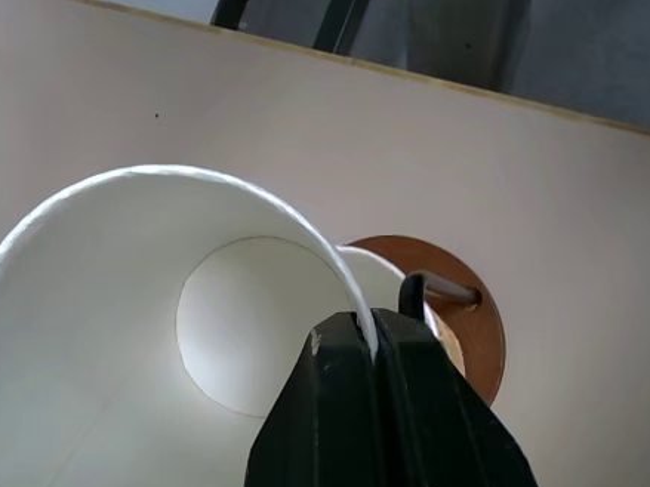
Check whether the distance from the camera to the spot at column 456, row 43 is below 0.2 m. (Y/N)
N.
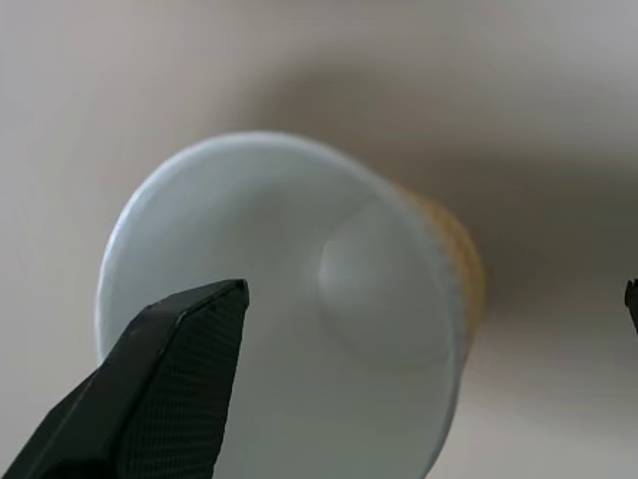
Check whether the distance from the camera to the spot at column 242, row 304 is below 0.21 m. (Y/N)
Y.
